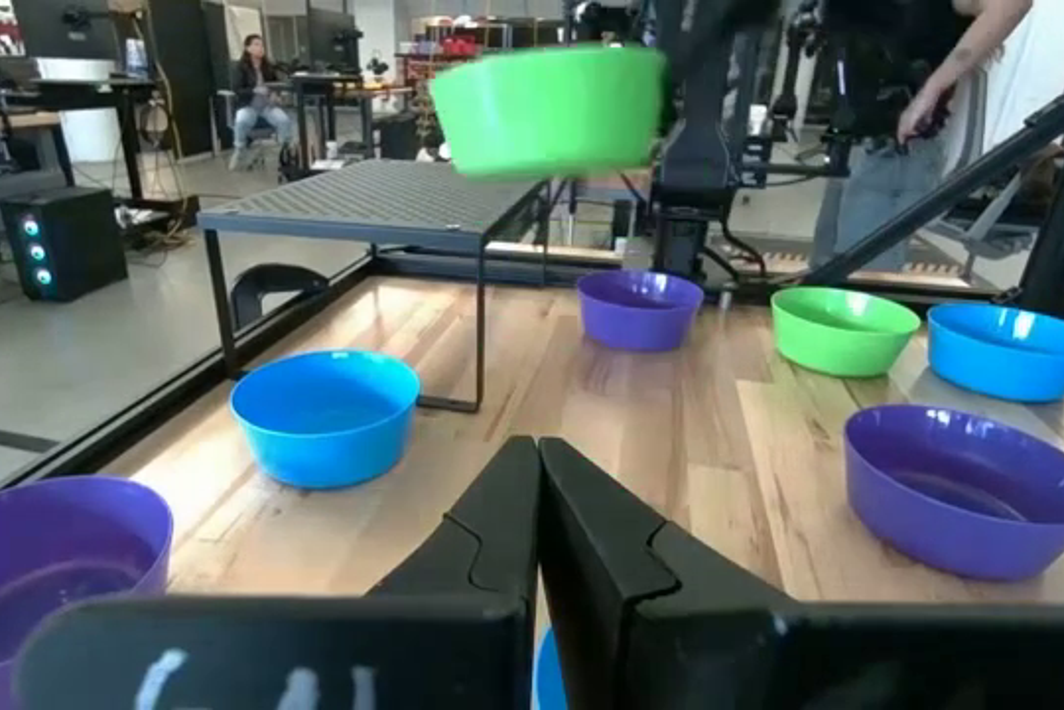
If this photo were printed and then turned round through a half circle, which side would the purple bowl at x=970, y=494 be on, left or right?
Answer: left
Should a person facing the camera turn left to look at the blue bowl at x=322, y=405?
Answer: no
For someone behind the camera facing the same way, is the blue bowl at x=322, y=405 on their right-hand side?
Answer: no
